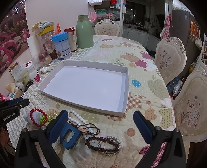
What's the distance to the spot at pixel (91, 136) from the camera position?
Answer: 18.2 centimetres
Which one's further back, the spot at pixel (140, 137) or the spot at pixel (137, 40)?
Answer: the spot at pixel (137, 40)
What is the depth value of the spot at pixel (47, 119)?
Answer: 20.0 centimetres
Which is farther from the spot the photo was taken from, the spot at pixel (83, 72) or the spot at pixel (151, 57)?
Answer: the spot at pixel (151, 57)
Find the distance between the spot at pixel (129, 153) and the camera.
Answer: 14.4 centimetres
